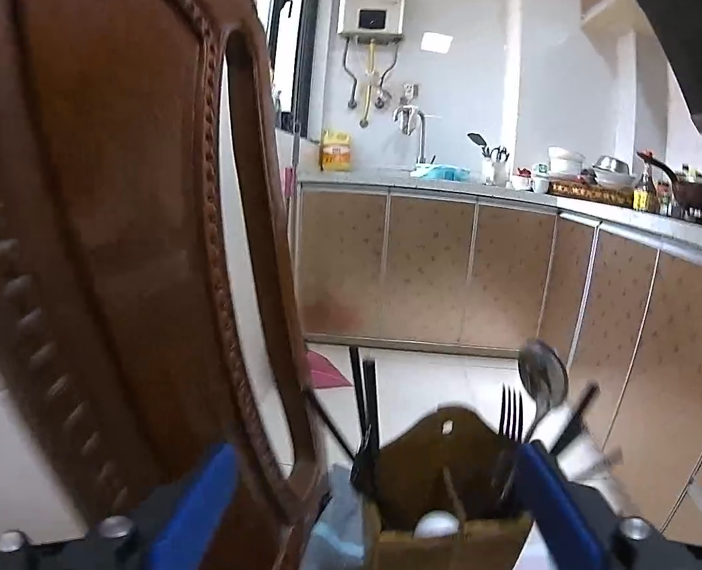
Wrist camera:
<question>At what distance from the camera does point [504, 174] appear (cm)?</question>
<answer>It's about 184.9 centimeters away.</answer>
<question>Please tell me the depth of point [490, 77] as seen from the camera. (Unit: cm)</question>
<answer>Roughly 196.0 centimeters from the viewpoint.</answer>
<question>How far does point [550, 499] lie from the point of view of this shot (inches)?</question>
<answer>3.3 inches, roughly.</answer>
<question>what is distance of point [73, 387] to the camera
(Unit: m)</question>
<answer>I'd estimate 0.131 meters.</answer>
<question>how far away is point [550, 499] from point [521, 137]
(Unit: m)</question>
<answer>Estimated: 2.024 meters.</answer>
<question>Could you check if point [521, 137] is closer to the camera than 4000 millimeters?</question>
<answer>Yes</answer>
